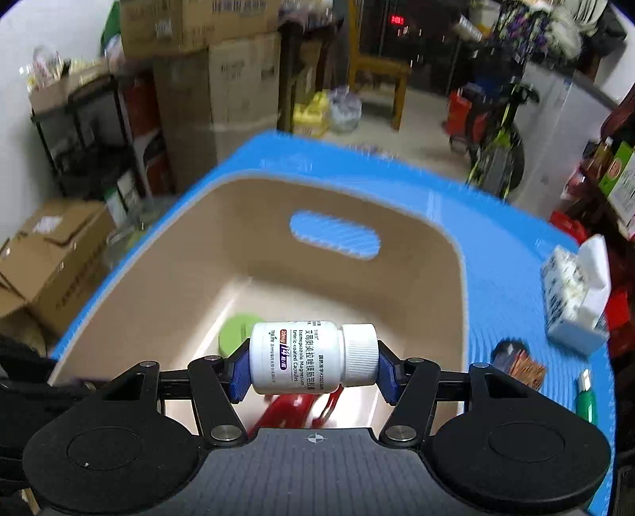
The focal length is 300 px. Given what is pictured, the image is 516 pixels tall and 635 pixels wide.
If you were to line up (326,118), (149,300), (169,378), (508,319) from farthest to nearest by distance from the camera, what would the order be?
(326,118) → (508,319) → (149,300) → (169,378)

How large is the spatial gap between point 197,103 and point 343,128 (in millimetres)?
1043

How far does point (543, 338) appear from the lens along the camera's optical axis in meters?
0.287

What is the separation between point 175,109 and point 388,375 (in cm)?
97.6

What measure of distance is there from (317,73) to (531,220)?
139.5 centimetres

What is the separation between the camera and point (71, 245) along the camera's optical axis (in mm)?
613

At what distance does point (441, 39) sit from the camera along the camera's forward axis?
6.345ft

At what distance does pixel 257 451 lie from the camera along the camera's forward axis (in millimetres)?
52

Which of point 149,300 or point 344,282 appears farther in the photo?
point 344,282

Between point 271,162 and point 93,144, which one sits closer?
point 271,162

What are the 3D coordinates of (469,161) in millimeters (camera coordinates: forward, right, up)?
(1542, 937, 721)

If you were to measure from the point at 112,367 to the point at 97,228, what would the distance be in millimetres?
775

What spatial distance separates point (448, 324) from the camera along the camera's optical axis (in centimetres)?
17.8

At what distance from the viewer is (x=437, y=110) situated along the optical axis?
2135mm

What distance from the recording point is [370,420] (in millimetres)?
226

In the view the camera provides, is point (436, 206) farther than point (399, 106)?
No

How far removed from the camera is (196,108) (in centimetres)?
72.1

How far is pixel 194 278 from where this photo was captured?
237 millimetres

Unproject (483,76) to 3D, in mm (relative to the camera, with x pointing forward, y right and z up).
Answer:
(883, 703, 852)

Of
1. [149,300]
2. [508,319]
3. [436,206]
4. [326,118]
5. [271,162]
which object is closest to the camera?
[149,300]

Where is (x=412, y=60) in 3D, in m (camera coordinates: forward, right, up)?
(2.206, 0.935, 2.142)

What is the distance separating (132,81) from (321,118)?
34.09 inches

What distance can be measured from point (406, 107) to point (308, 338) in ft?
8.235
